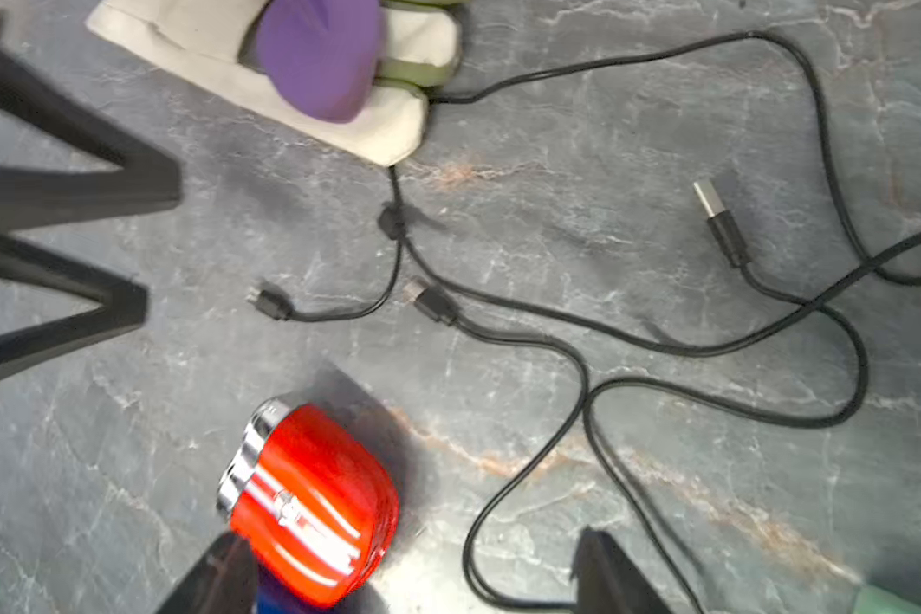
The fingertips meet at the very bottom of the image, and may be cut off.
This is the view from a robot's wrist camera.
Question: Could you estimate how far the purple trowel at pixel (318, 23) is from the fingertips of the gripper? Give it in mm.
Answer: 240

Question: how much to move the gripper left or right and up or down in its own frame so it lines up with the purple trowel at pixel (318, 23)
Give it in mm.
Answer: left 45, up 49

